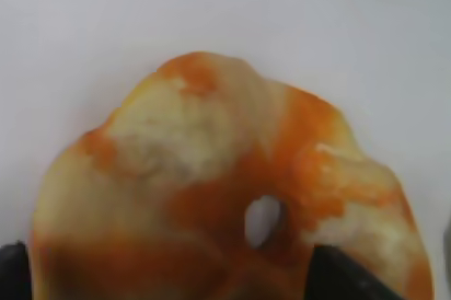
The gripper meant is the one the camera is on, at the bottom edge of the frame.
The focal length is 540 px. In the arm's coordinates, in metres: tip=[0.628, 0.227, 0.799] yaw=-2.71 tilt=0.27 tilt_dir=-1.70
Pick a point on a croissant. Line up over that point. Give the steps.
Croissant: at (223, 227)
Going straight down, the gripper lands at: (169, 290)
Offset right in the picture ~ 0.013 m
Offset up in the picture ~ 0.014 m
Picture right, in the arm's axes = (cos(yaw), sin(yaw)) = (cos(-2.71), sin(-2.71)) = (-0.908, -0.418)
Picture up, in the arm's axes = (-sin(yaw), cos(yaw)) = (0.418, -0.908)
Move = offset right * picture right + offset up * picture up = 0.013 * (-0.908, -0.418) + 0.014 * (0.418, -0.908) = (-0.006, -0.018) m
New position = tip + move = (0.628, 0.227) + (-0.006, -0.018) = (0.622, 0.209) m
Distance to move = sqrt((-0.006)**2 + (-0.018)**2) = 0.019 m
Already lined up (within 0.02 m)? 0.019 < 0.02, so yes
